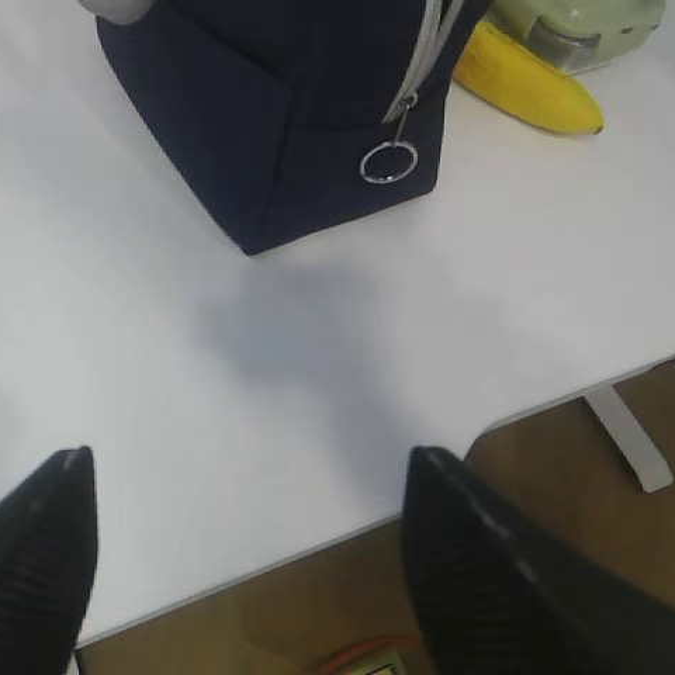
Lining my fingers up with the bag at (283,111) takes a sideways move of 1.7 cm right.
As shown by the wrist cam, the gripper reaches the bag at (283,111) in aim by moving up.
